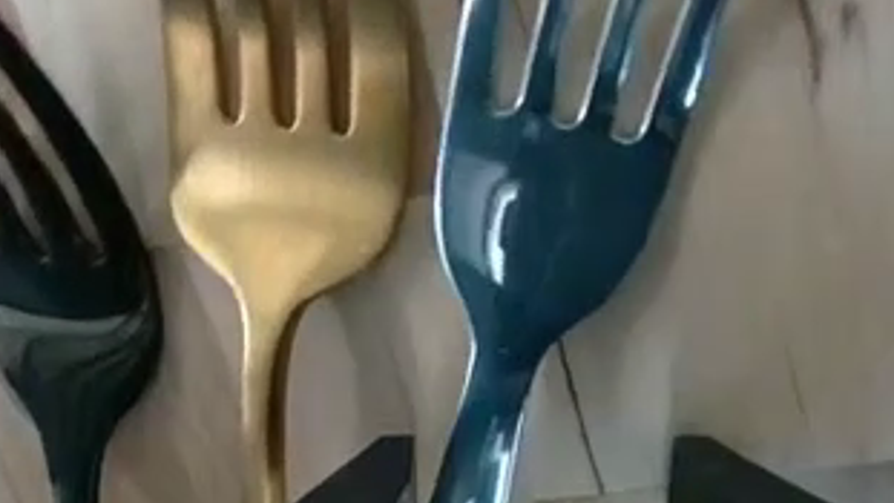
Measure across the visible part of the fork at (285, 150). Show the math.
True size ~ 2.5 cm
Opposite edges: (175, 164), (409, 136)
Size in pixels = sqrt((409 - 175)**2 + (164 - 136)**2) = 236 px
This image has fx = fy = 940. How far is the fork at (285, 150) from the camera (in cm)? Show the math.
Distance = focal length * true size / size in pixels = 940 * 2.5 / 236 = 10.0 cm
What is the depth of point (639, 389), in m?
0.11
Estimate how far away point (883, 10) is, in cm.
8.9
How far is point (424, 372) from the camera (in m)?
0.11
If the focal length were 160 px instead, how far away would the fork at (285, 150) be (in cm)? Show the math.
Distance = focal length * true size / size in pixels = 160 * 2.5 / 236 = 1.7 cm
